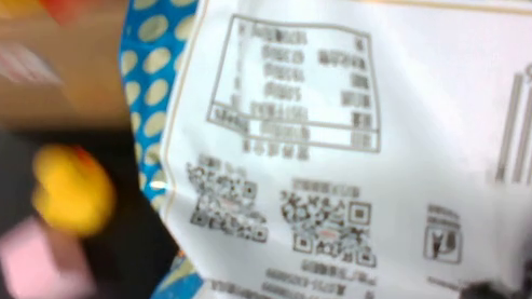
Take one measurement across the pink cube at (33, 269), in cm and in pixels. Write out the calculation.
True size ≈ 5.5 cm
Endpoints: (5, 281), (82, 250)
Size in the image = √((82 − 5)² + (281 − 250)²) = 83 px
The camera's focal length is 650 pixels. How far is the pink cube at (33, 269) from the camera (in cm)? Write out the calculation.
Distance from the camera = focal length × true size / size in the image = 650 × 5.5 / 83 = 43.1 cm
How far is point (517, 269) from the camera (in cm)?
11.0
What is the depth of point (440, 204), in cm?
11.3
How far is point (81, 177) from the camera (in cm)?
44.8
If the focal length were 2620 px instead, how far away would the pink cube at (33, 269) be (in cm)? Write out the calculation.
Distance from the camera = focal length × true size / size in the image = 2620 × 5.5 / 83 = 173.6 cm
